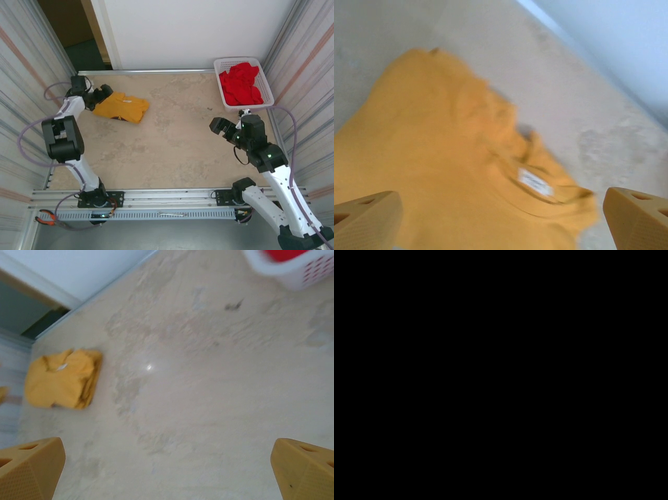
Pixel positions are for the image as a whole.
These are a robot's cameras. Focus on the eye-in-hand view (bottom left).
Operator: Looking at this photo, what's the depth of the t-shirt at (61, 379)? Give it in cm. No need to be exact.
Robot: approx. 53 centimetres
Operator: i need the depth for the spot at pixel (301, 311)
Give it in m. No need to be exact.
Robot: approx. 0.30 metres
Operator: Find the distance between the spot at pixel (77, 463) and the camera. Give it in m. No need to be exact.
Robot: approx. 0.48 metres
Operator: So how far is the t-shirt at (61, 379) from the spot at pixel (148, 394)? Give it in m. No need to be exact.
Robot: approx. 0.26 metres
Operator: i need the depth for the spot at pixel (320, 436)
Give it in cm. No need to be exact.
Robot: approx. 25 centimetres
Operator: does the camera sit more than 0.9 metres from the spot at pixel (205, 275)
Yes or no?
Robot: no
